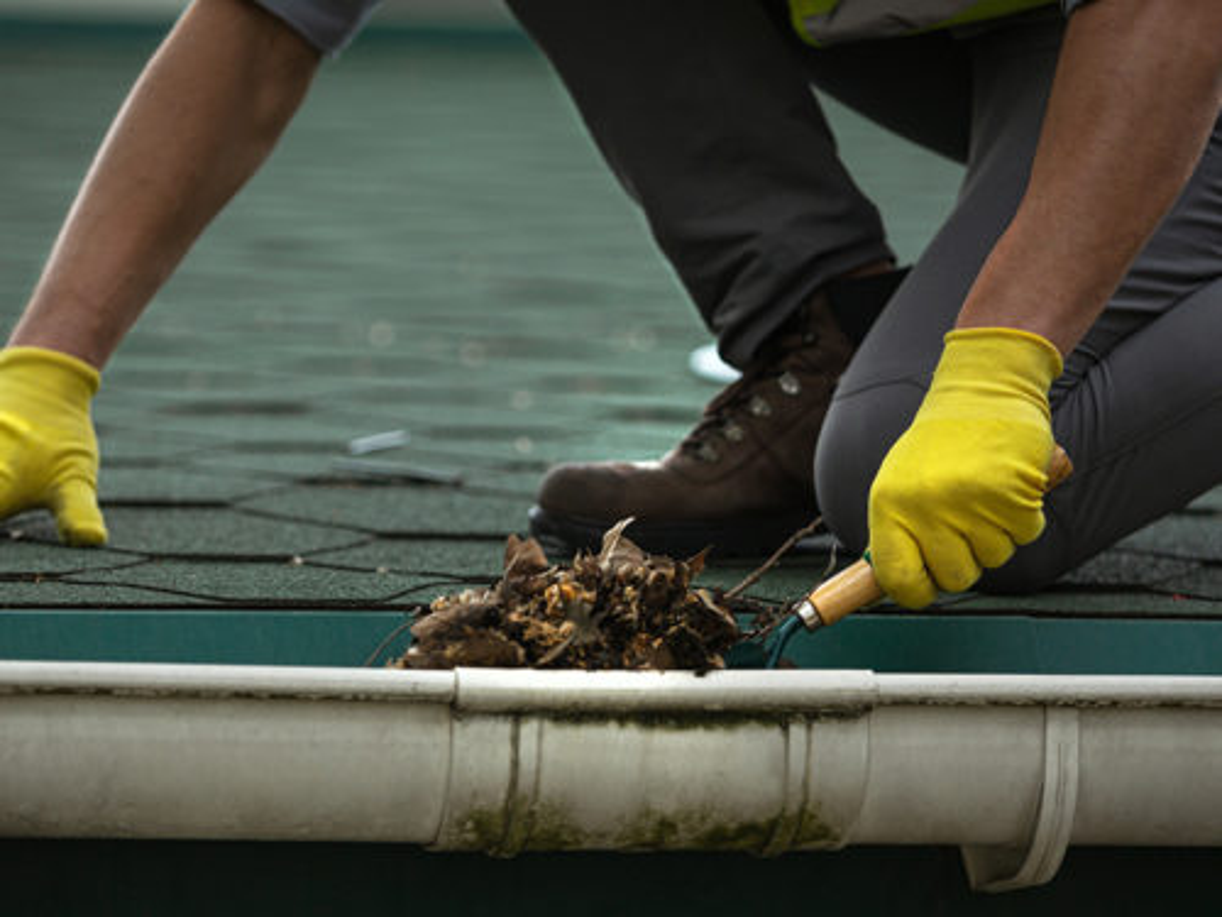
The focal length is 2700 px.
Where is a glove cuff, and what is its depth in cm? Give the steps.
Pixel: (1003, 355)
Opposite edges: (947, 346), (1064, 365)
Size in pixels = sqrt((1064 - 947)^2 + (365 - 346)^2) = 119 px
Physical size ≈ 7.5 cm
Distance = focal length * physical size / size in pixels = 2700 * 7.5 / 119 = 170.2 cm
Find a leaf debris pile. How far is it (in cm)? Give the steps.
Pixel: (580, 615)
Opposite edges: (414, 624), (727, 607)
Size in pixels = sqrt((727 - 414)^2 + (624 - 607)^2) = 313 px
Physical size ≈ 18.1 cm
Distance = focal length * physical size / size in pixels = 2700 * 18.1 / 313 = 156.1 cm
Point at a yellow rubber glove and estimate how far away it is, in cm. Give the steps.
Pixel: (966, 468)
Opposite edges: (907, 605), (1022, 331)
Size in pixels = sqrt((1022 - 907)^2 + (605 - 331)^2) = 297 px
Physical size ≈ 18.4 cm
Distance = focal length * physical size / size in pixels = 2700 * 18.4 / 297 = 167.3 cm
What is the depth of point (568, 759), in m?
1.480
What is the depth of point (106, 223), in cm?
207.5
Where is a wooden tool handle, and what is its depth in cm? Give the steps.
Pixel: (866, 580)
Opposite edges: (802, 617), (1069, 460)
Size in pixels = sqrt((1069 - 802)^2 + (617 - 460)^2) = 310 px
Physical size ≈ 18.6 cm
Distance = focal length * physical size / size in pixels = 2700 * 18.6 / 310 = 162.0 cm
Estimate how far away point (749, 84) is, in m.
2.221
